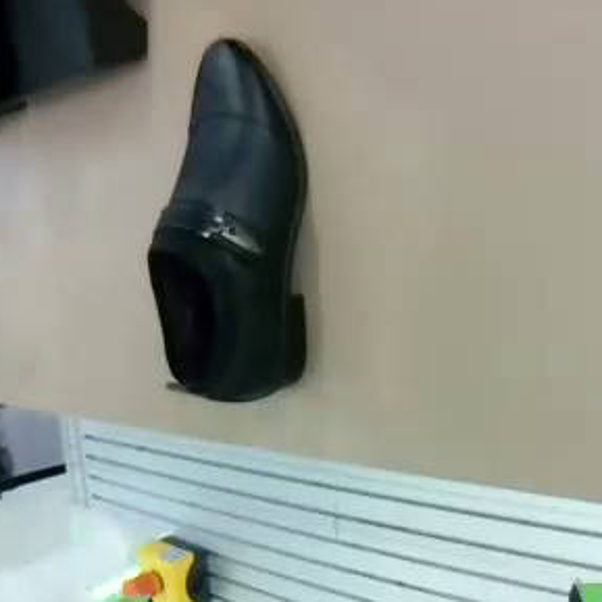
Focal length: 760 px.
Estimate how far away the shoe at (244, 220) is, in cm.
53.8
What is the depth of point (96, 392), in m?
0.76
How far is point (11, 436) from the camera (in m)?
2.81
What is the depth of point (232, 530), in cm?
88.3
